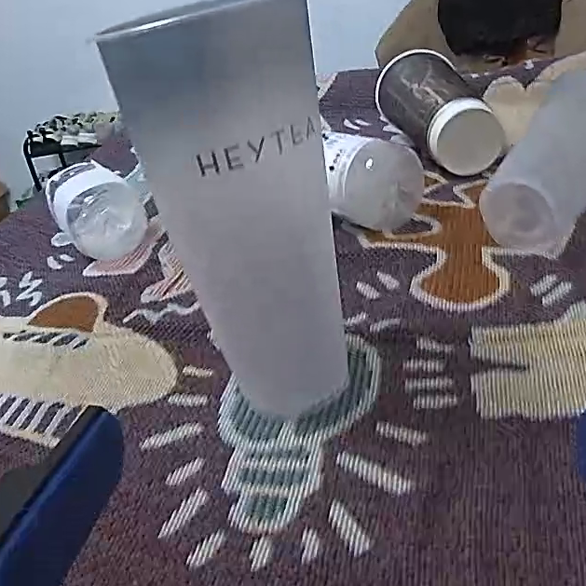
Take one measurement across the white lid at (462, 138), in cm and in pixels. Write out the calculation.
True span ~ 6.2 cm
Edge pixels: (438, 163), (491, 111)
Span in pixels = sqrt((491 - 438)**2 + (163 - 111)**2) = 74 px
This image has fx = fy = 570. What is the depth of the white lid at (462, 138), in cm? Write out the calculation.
Distance = focal length * true span / span in pixels = 570 * 6.2 / 74 = 47.8 cm
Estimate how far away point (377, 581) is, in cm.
18.3
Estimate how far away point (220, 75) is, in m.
0.178
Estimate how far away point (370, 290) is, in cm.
34.9
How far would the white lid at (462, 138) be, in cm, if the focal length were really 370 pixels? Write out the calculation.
Distance = focal length * true span / span in pixels = 370 * 6.2 / 74 = 31.0 cm
